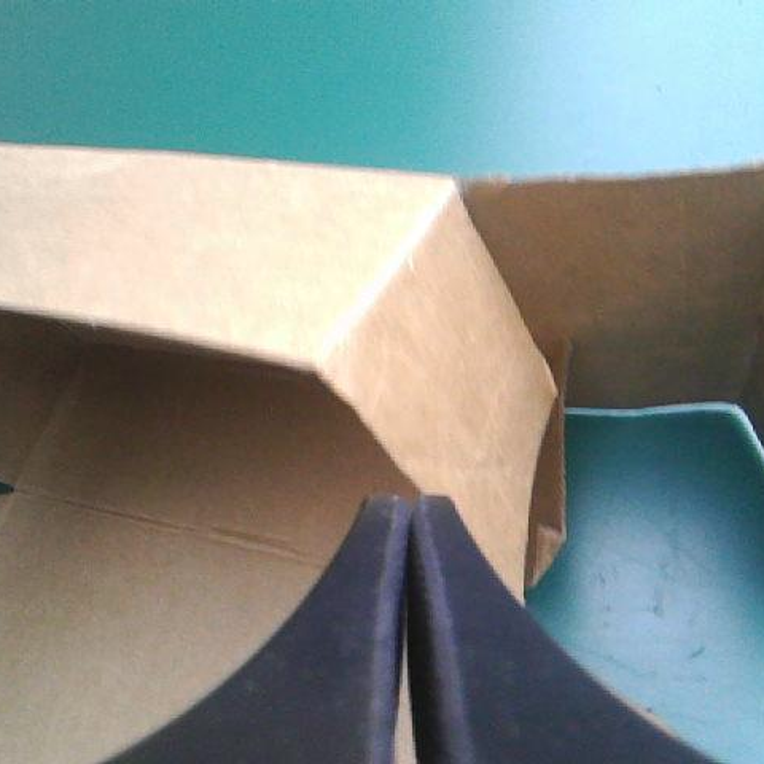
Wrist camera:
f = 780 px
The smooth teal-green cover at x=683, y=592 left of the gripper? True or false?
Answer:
false
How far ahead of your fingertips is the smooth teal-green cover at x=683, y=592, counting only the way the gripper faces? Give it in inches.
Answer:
approx. 7.2 in
